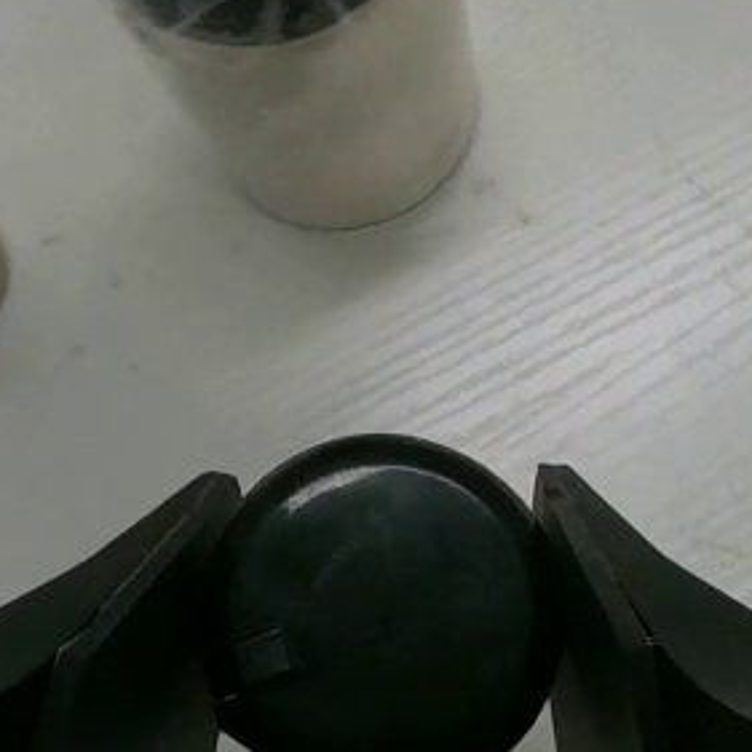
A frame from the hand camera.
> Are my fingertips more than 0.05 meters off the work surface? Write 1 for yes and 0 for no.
1.
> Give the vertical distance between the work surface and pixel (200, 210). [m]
Approximately 0.000 meters.
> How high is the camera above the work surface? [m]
Approximately 0.236 meters.
